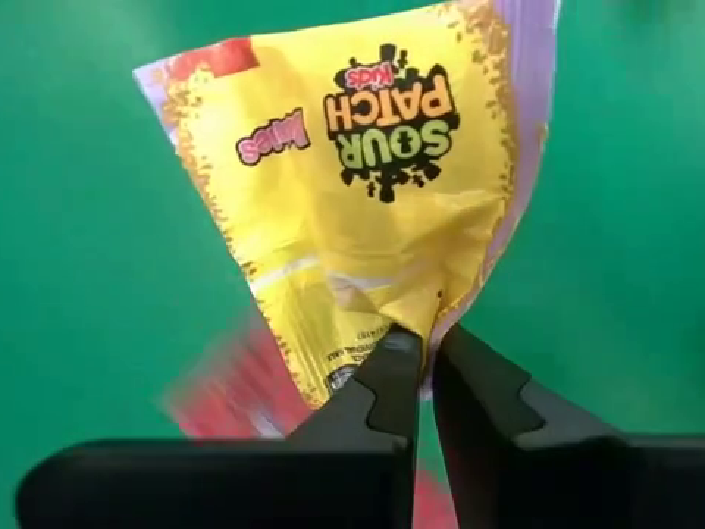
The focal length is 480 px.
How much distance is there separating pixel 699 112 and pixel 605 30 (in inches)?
1.93

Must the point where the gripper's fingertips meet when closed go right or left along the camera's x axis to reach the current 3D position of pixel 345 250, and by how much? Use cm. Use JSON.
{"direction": "left", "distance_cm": 2.0}

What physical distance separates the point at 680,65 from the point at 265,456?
217 mm

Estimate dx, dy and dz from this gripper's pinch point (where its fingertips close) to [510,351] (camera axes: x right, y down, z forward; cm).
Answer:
(4.0, 1.4, 6.5)

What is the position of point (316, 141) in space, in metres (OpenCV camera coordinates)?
(-0.007, -0.023, 0.092)

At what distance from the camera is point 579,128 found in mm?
179

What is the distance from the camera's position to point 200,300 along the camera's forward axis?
0.635 ft

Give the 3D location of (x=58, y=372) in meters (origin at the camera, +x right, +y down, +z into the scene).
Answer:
(-0.117, 0.043, 0.199)

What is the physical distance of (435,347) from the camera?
0.308ft

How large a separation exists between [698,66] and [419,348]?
0.18 metres

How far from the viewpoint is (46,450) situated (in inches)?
7.70

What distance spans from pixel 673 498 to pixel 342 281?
70 millimetres

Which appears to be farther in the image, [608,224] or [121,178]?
[121,178]

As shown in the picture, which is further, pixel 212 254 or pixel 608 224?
pixel 212 254

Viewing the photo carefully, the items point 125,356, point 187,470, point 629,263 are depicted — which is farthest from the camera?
point 125,356

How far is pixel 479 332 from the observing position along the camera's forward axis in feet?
0.58

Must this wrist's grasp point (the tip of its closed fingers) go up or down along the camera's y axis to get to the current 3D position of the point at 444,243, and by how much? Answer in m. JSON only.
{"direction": "up", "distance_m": 0.023}

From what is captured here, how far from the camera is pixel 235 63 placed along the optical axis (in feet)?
0.30

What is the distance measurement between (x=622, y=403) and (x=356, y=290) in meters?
0.13

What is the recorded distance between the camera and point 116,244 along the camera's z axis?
0.663 ft

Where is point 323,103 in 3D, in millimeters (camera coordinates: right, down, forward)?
(-5, -30, 89)

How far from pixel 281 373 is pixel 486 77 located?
0.13 metres

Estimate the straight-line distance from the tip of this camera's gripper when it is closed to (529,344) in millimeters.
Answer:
80

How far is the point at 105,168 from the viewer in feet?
0.68

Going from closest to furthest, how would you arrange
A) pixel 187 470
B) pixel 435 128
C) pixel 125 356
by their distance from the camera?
1. pixel 187 470
2. pixel 435 128
3. pixel 125 356

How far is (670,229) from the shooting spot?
169mm

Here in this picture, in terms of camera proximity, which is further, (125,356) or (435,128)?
(125,356)
